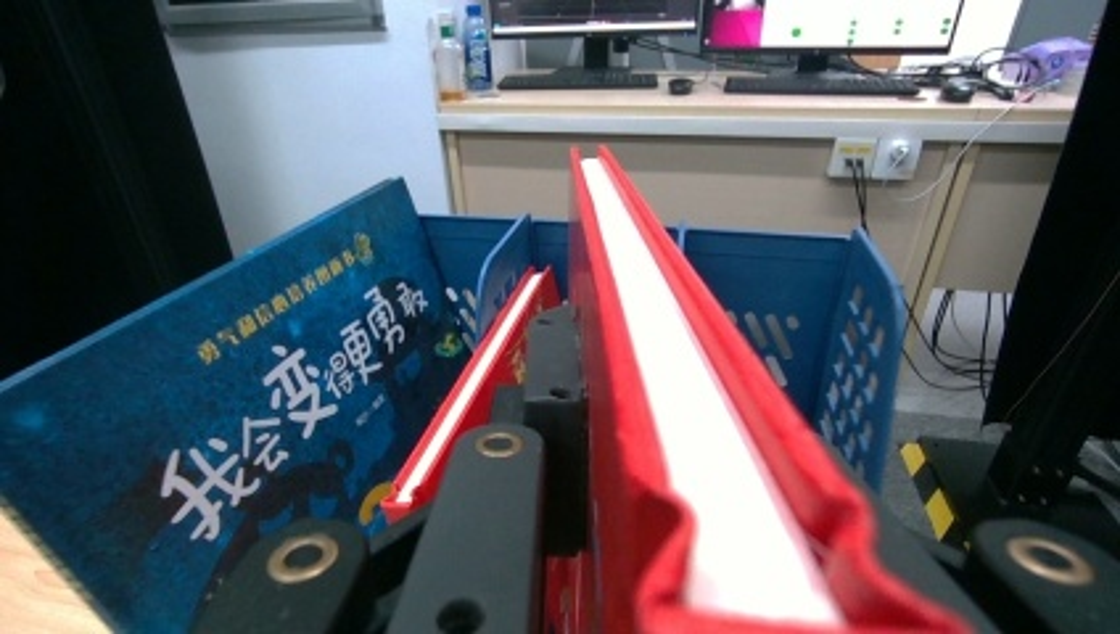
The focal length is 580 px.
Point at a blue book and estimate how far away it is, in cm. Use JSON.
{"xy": [228, 418], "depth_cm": 20.7}
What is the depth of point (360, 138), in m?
1.499
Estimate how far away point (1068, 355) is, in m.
1.033
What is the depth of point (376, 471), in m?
0.278
